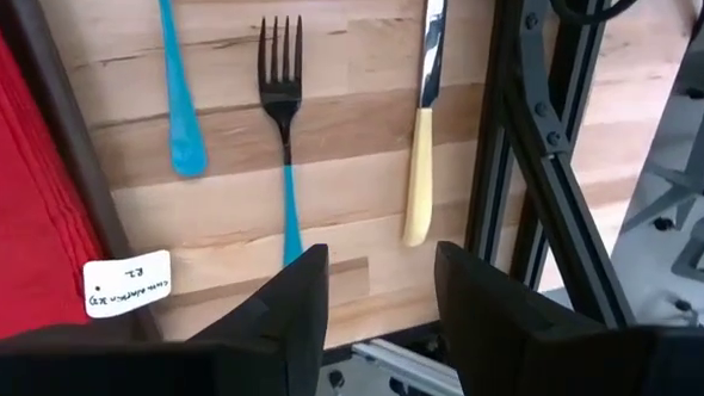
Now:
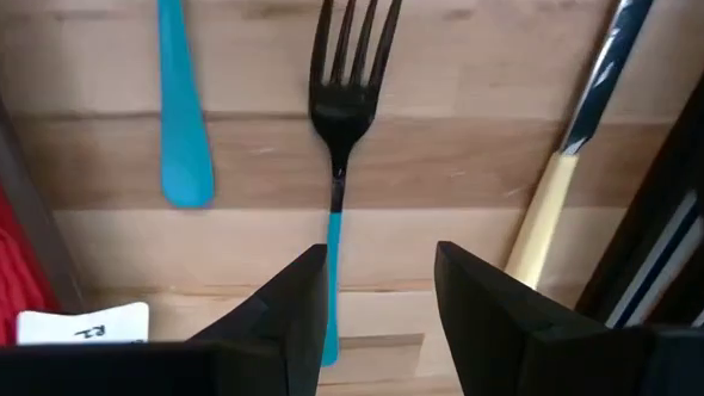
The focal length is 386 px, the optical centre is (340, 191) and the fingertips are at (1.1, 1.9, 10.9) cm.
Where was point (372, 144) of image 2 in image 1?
[304, 118]
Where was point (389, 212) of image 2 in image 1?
[323, 163]
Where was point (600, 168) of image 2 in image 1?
[451, 115]
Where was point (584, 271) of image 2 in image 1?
[464, 190]
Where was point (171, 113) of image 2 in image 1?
[175, 114]
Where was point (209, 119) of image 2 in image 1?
[199, 114]
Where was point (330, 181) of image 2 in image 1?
[281, 146]
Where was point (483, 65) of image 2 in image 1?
[360, 59]
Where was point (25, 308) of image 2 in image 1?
[87, 260]
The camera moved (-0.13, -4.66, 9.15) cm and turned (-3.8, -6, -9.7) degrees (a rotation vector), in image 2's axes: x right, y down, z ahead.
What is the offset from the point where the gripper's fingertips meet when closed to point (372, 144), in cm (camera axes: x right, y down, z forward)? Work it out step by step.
Same point in image 1: (304, 118)
Lens distortion: small
Corrected for the turn = (304, 118) rotated by (3.8, 6, 9.7) degrees = (359, 90)
Shift in y = 90 - 144 = -54 px
Pixels from centre = 90 - 191 = -101 px
Depth = (focal length × move down - pixels from centre × move ahead) / shift = (386 × (-4.66) - (-101) × 9.15) / (-54) = (-1798.76 - (-924.15)) / (-54) = -874.61 / (-54) = 16.2 cm
Right of the camera = (x - centre x) × depth / focal length = (372 - 340) × 16.2 / 386 = 1.3 cm
Down from the camera = (y - centre y) × depth / focal length = (144 - 191) × 16.2 / 386 = -2.0 cm
From the fingertips = (right, down, depth) - fingertips = (1.3, -2.0, 16.2) - (1.1, 1.9, 10.9) = (0.2, -3.9, 5.3) cm
Would closing now pinch that exact spot? no
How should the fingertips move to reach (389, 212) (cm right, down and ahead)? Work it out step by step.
Same point in image 1: (323, 163)
Lens distortion: small
Corrected for the turn = (323, 163) rotated by (3.8, 6, 9.7) degrees = (370, 138)
Shift in y = 138 - 212 = -74 px
Pixels from centre = 138 - 191 = -53 px
Depth = (focal length × move down - pixels from centre × move ahead) / shift = (386 × (-4.66) - (-53) × 9.15) / (-74) = (-1798.76 - (-484.95)) / (-74) = -1313.81 / (-74) = 17.8 cm
Right of the camera = (x - centre x) × depth / focal length = (389 - 340) × 17.8 / 386 = 2.3 cm
Down from the camera = (y - centre y) × depth / focal length = (212 - 191) × 17.8 / 386 = 1.0 cm
From the fingertips = (right, down, depth) - fingertips = (2.3, 1.0, 17.8) - (1.1, 1.9, 10.9) = (1.2, -0.9, 6.9) cm
Would closing now pinch that exact spot? no
